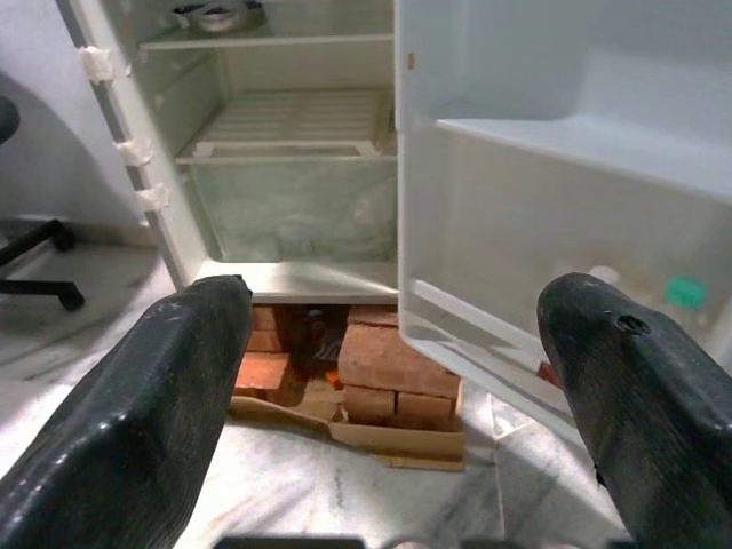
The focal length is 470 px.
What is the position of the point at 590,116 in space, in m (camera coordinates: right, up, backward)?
(0.206, 0.146, -0.425)

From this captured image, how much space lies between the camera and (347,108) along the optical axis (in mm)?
857

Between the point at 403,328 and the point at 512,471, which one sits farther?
the point at 512,471

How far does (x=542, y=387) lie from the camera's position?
0.567 meters

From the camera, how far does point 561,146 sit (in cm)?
40.6

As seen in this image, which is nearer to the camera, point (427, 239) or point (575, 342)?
point (575, 342)

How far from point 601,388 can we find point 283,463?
0.877 metres

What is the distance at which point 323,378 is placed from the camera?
98.9cm

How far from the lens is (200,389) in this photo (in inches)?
2.91

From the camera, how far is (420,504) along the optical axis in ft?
2.624

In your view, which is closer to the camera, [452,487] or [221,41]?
[221,41]

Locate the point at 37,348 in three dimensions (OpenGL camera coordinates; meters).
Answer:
(-0.799, -0.179, -1.115)

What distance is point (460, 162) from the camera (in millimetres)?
501

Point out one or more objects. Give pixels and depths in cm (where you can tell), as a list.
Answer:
- wire shelf (291, 120)
- teal-capped container (684, 293): 42.5 cm

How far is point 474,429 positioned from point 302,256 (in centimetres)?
47.4

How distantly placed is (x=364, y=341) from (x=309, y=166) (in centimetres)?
32.0

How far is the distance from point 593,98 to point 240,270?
2.245 ft

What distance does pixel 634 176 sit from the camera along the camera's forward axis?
0.369m
